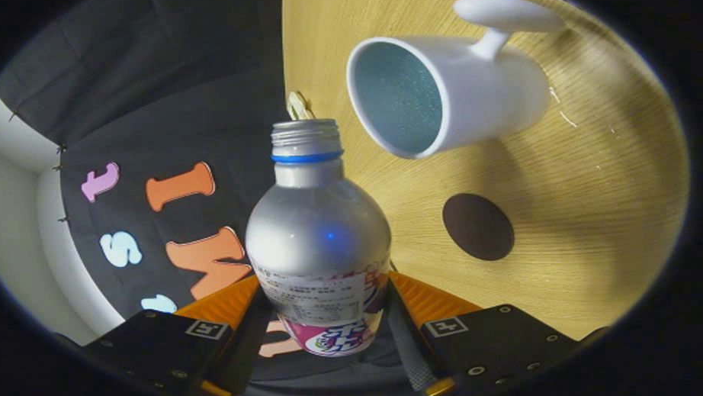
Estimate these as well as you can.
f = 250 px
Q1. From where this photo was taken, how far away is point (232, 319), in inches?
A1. It's roughly 3.1 in from the lens.

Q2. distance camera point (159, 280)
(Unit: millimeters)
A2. Approximately 535 mm.

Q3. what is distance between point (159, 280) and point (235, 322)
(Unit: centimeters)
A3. Looks like 72.2 cm.

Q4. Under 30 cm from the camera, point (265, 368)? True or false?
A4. False

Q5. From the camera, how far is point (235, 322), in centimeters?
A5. 7.7 cm or so.

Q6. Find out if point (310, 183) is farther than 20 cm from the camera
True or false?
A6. False

